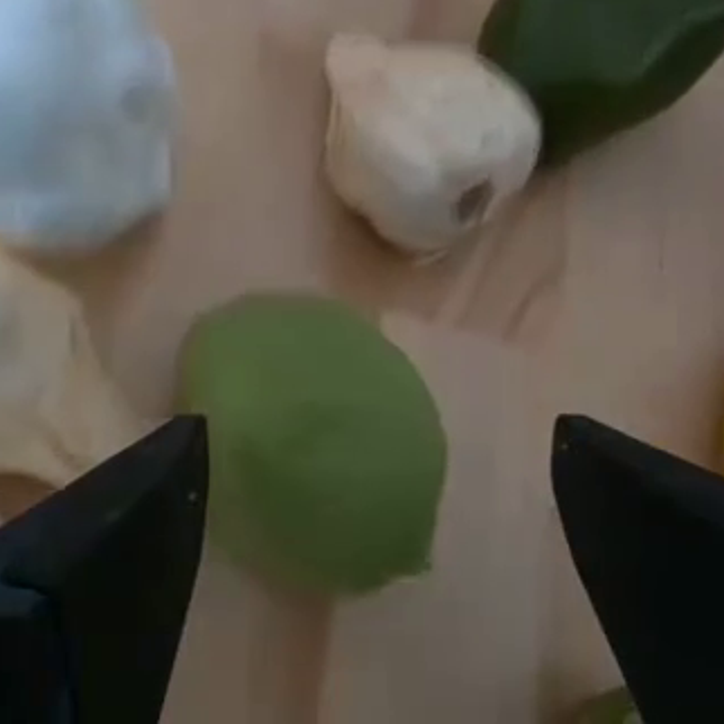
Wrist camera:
In a horizontally flipped copy of this photo, which side of the green oval fruit near (x=313, y=439) would the white garlic bulb be on: left or right? Answer: Right.
In image terms, which way, left or right, should the gripper shift to go from the white garlic bulb over to the green oval fruit near (x=313, y=439)? Answer: Right.
If the darker green fruit near (x=610, y=23) gets towed away from the middle of the image, which side goes last, left or right? Answer: Left.
In a top-to-bottom list of what's in the photo, would the green oval fruit near (x=313, y=439) be placed after the white garlic bulb? Answer: Yes.
If the robot turned its wrist camera as little as possible so that the darker green fruit near (x=610, y=23) ended up dead centre, would it turn right or left? Answer: Right.
